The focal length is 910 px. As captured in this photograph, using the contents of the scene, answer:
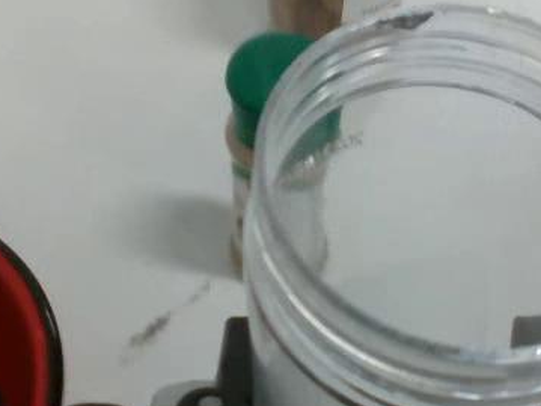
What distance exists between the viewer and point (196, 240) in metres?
0.38

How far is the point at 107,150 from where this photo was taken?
0.41 meters

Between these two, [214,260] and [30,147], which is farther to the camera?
[30,147]

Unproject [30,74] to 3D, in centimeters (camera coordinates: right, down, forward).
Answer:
(-11.4, -6.1, 43.5)

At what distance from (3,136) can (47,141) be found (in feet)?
0.07

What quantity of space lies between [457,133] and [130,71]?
28.0 cm

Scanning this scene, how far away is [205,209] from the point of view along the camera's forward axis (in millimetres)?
387

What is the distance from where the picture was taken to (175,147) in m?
0.41

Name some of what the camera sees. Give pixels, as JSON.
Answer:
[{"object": "spice bottle", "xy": [265, 94]}]

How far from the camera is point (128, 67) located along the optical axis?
43.9 centimetres

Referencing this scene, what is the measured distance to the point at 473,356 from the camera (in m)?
0.13

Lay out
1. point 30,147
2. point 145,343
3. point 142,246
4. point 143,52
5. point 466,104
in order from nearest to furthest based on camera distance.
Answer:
1. point 466,104
2. point 145,343
3. point 142,246
4. point 30,147
5. point 143,52

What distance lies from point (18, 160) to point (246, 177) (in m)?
0.14

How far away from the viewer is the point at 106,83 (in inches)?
17.01

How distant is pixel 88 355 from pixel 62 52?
0.17m

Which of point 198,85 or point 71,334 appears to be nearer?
point 71,334

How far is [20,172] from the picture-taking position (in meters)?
0.40

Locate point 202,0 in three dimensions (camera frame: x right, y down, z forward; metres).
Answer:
(-0.034, -0.102, 0.467)
